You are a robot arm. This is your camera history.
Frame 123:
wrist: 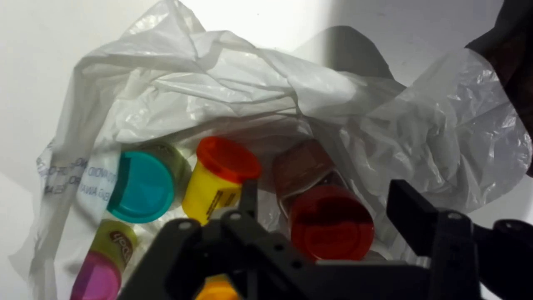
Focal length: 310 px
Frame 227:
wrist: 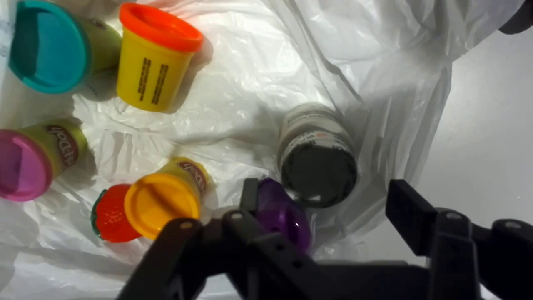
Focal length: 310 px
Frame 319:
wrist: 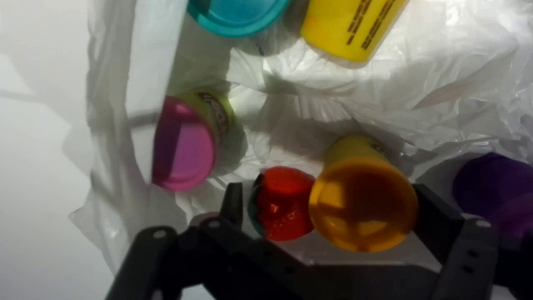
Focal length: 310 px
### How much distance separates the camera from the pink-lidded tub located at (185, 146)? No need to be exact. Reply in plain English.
It's 15 centimeters away.

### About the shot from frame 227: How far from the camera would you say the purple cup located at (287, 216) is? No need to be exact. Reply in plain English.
Estimated at 19 centimeters.

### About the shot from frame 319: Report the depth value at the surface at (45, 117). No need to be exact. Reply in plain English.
Estimated at 24 centimeters.

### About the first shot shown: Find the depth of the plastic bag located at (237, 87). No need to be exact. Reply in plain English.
Close to 17 centimeters.

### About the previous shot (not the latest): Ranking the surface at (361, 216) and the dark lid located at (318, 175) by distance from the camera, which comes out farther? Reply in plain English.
The surface at (361, 216) is the farther one.

